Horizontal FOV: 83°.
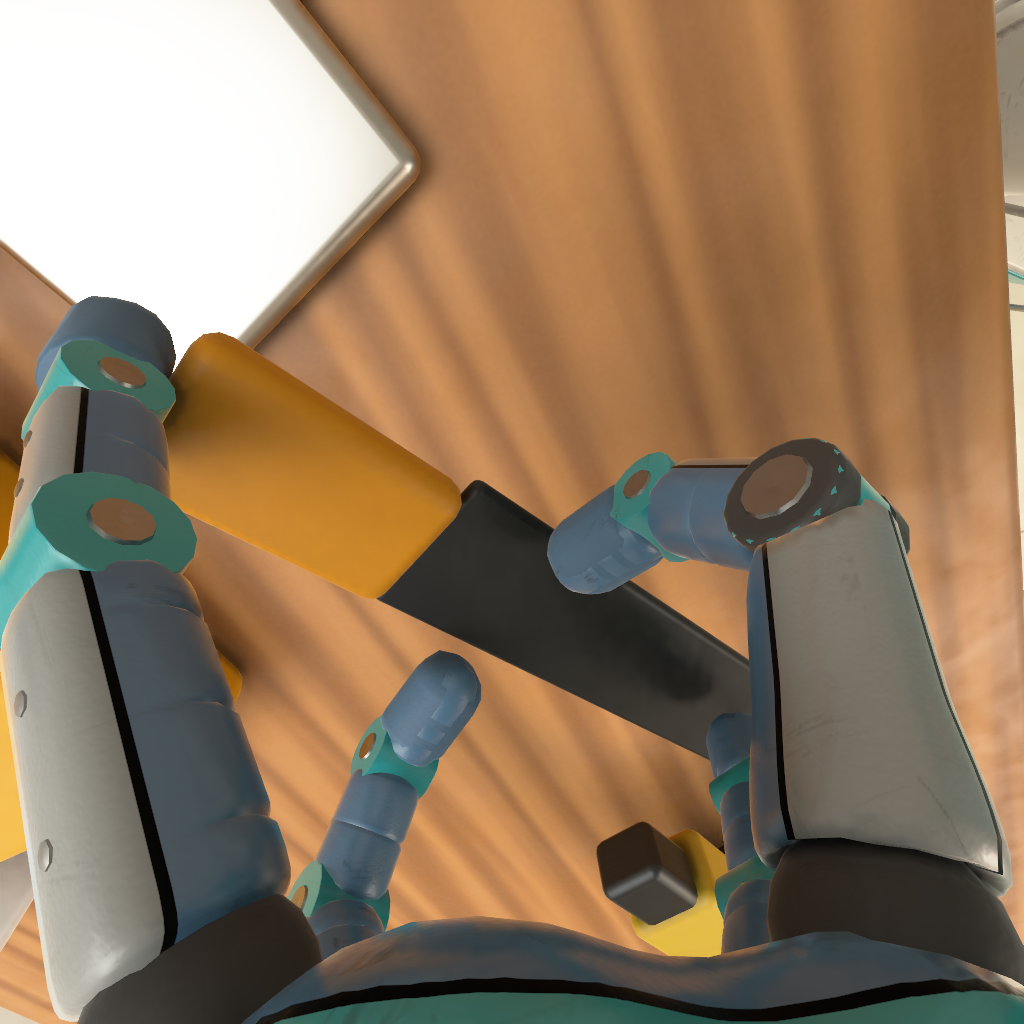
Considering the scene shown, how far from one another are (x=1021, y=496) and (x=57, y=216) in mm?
1464

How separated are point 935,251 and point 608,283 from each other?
110 millimetres

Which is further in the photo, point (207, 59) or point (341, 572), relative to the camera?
point (207, 59)

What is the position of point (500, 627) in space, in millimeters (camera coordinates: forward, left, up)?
(129, 3, -26)

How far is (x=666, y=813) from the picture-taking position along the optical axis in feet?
1.100

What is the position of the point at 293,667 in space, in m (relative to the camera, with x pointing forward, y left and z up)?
(0.263, 0.101, -0.072)

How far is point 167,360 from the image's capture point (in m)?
0.087

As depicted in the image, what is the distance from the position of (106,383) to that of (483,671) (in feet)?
0.732

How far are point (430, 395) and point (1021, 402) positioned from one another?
4.066 feet

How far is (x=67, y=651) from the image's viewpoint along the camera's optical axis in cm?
4.7

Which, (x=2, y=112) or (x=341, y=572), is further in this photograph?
(x=2, y=112)

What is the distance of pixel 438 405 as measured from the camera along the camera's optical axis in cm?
20.7

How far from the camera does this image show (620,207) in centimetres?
17.9

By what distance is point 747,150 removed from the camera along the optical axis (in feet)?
0.570

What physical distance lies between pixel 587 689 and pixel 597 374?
112mm

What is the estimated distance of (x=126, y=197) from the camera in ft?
0.524

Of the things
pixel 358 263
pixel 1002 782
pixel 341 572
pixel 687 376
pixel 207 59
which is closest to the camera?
pixel 341 572

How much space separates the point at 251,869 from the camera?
43mm

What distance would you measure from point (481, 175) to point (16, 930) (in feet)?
1.647

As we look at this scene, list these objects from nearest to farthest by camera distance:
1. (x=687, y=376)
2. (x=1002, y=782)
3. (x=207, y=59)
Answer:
(x=207, y=59), (x=687, y=376), (x=1002, y=782)

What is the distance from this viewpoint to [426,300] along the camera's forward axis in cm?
18.9

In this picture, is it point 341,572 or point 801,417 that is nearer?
point 341,572

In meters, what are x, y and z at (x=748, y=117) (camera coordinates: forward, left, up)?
(0.170, -0.070, 0.117)
